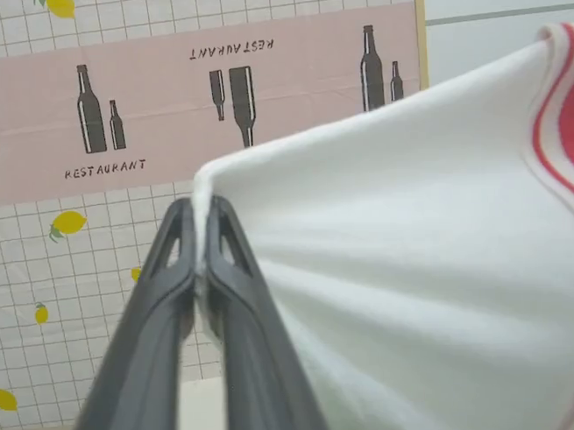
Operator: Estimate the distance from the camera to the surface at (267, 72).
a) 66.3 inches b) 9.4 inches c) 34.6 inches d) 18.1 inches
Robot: c
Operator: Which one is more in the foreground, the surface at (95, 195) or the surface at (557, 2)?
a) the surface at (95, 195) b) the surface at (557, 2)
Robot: a
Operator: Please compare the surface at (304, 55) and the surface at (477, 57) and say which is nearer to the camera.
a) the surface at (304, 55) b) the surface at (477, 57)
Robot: a
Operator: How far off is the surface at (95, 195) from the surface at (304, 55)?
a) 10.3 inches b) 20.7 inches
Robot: b
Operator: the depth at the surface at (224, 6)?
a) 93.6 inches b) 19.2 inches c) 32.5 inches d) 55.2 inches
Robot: c
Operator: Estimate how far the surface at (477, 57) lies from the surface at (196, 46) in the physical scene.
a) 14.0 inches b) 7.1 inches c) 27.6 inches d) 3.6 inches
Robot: c
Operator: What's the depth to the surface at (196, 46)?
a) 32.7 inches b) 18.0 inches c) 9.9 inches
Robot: a
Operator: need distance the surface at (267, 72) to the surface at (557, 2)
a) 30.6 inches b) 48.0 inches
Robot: a
